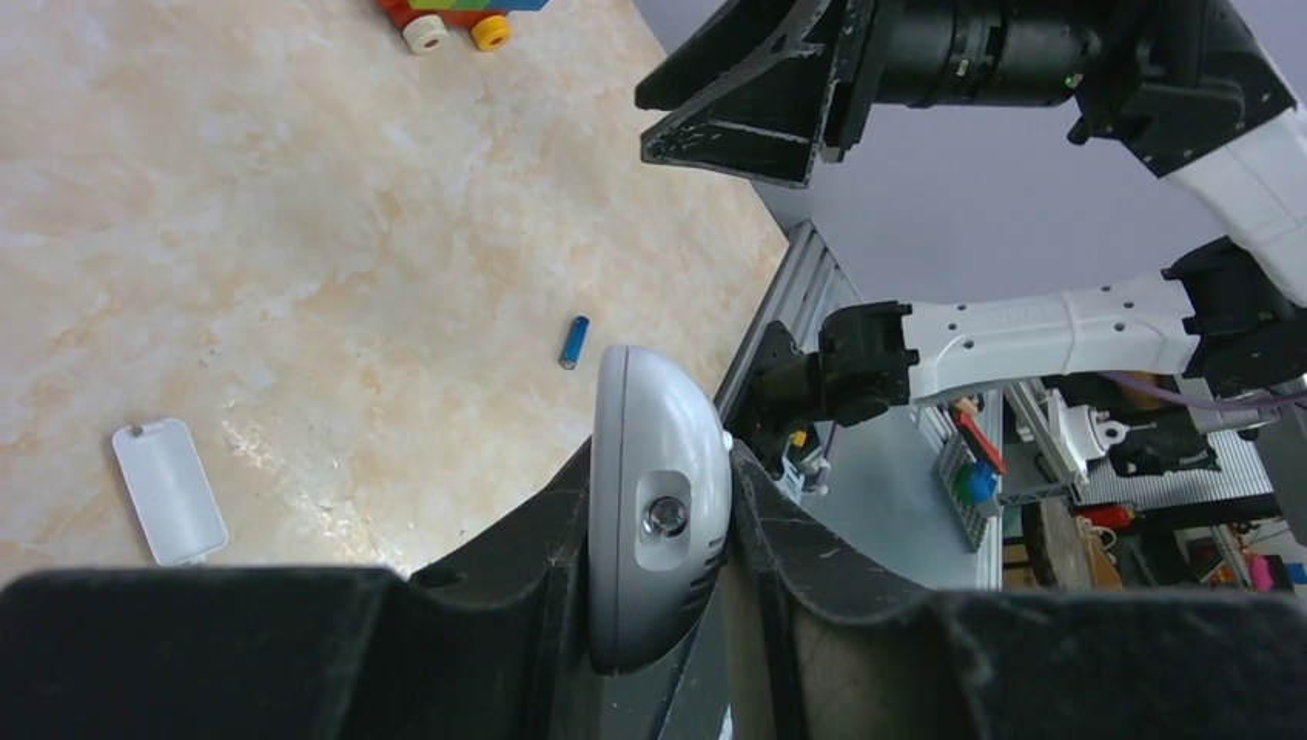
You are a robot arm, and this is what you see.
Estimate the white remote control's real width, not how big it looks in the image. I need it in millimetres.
19 millimeters

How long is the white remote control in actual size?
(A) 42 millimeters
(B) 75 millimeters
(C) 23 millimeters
(A) 42 millimeters

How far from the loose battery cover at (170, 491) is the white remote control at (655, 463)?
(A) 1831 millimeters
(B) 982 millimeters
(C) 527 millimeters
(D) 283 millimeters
(D) 283 millimeters

